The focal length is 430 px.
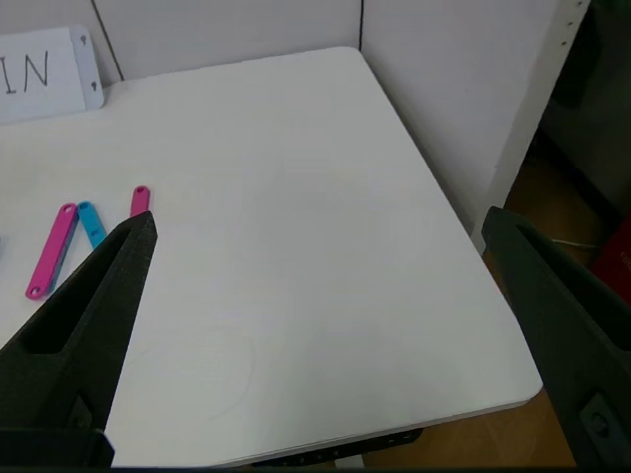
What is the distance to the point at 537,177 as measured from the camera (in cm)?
161.5

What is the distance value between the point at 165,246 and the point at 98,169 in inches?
6.91

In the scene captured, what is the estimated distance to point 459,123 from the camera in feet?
1.617

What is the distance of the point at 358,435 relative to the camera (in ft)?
1.061

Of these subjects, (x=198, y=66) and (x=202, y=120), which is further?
(x=198, y=66)

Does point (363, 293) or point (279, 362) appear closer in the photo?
point (279, 362)

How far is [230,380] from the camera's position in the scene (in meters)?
0.351

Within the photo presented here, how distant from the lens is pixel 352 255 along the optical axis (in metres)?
0.434

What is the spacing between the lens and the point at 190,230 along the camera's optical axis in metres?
0.461

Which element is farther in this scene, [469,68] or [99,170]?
[99,170]

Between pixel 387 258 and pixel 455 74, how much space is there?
0.221 meters

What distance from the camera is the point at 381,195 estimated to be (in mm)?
489

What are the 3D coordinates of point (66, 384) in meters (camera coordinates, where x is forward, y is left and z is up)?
(0.072, 0.044, -0.026)

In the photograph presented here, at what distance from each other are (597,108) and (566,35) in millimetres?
1256

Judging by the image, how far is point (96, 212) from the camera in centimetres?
48.3

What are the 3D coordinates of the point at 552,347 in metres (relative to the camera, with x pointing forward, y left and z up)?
(0.095, -0.051, -0.024)

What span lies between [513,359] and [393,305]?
4.15 inches

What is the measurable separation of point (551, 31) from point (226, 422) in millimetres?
394

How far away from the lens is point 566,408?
91mm

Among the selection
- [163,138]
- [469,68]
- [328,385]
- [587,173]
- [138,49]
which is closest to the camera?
[328,385]

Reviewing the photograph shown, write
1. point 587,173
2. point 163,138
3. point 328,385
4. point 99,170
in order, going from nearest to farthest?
point 328,385
point 99,170
point 163,138
point 587,173

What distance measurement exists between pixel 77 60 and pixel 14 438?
2.261 ft

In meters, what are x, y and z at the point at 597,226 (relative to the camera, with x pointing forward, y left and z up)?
(1.439, -0.908, 0.032)
